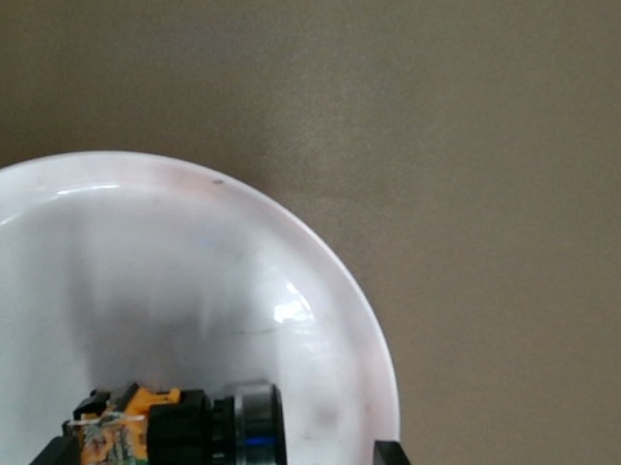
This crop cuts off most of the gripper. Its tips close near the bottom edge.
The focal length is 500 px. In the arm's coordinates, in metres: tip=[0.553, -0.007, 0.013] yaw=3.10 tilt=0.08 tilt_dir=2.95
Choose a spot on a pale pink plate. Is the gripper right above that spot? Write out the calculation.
Pale pink plate: pixel (108, 271)
Where the gripper would land: (231, 453)
Error right in the picture ≈ -0.040 m
Error up in the picture ≈ 0.059 m
Picture right, in the arm's axes = (cos(yaw), sin(yaw)) = (cos(3.10), sin(3.10)) = (-0.999, 0.042)
Picture up, in the arm's axes = (-sin(yaw), cos(yaw)) = (-0.042, -0.999)
Move = error right · picture right + error up · picture up = -0.040 · (-0.999, 0.042) + 0.059 · (-0.042, -0.999) = (0.037, -0.061) m
Goal = tip + move = (0.553, -0.007) + (0.037, -0.061) = (0.590, -0.068) m
Distance to move = √(0.037² + (-0.061)²) = 0.071 m
Lined up (within 0.02 m)? 0.071 ≥ 0.02, so no
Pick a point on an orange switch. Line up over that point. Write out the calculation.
Orange switch: pixel (178, 455)
Where the gripper would land: (231, 453)
Error right in the picture ≈ -0.016 m
Error up in the picture ≈ 0.005 m
Picture right, in the arm's axes = (cos(yaw), sin(yaw)) = (cos(3.10), sin(3.10)) = (-0.999, 0.042)
Picture up, in the arm's axes = (-sin(yaw), cos(yaw)) = (-0.042, -0.999)
Move = error right · picture right + error up · picture up = -0.016 · (-0.999, 0.042) + 0.005 · (-0.042, -0.999) = (0.016, -0.006) m
Goal = tip + move = (0.553, -0.007) + (0.016, -0.006) = (0.569, -0.013) m
Distance to move = √(0.016² + (-0.006)²) = 0.017 m
Lined up already (within 0.02 m)? 0.017 < 0.02, so yes
